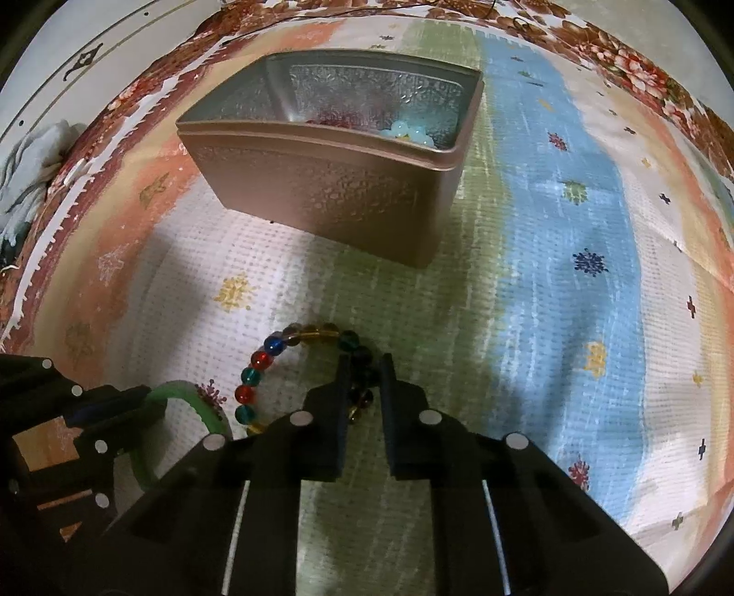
**Question:** Is the distance from the camera to the spot at pixel (497, 152) greater than the distance to the spot at pixel (528, 394)? True or false?
**Answer:** True

**Question:** Say which is nearer to the lens: the spot at pixel (304, 413) or the spot at pixel (170, 225). Reply in plain English.
**Answer:** The spot at pixel (304, 413) is the nearer one.

**Question:** What is the direct line distance between the spot at pixel (461, 339) and the spot at pixel (497, 152)? Reply in plain English.
**Answer:** roughly 14.0 cm

**Question:** Compute the depth of the spot at pixel (476, 369) in camera coordinates. Reply in plain English.
**Answer:** Close to 11.7 cm.

**Question:** i need the depth for the spot at pixel (231, 428)
Reply in plain English.
**Answer:** The depth is 11.3 cm.

**Question:** Guess how far the spot at pixel (461, 339) is from the lens. Reply in plain English.
**Answer:** The camera is 12.2 cm from the spot at pixel (461, 339).

**Question:** Not the pixel distance, the real one: how far is the spot at pixel (476, 369) from the spot at pixel (170, 225)? Reply in plain English.
**Answer:** It comes to 20.9 cm.

